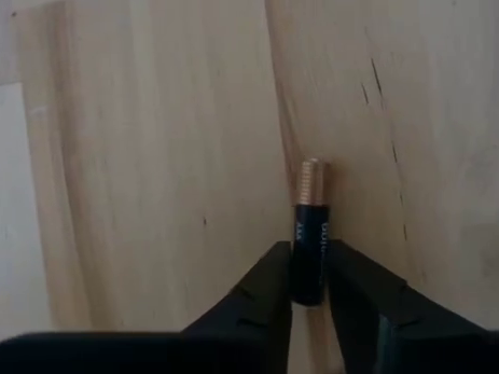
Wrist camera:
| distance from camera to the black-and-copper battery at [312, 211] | 10 centimetres |
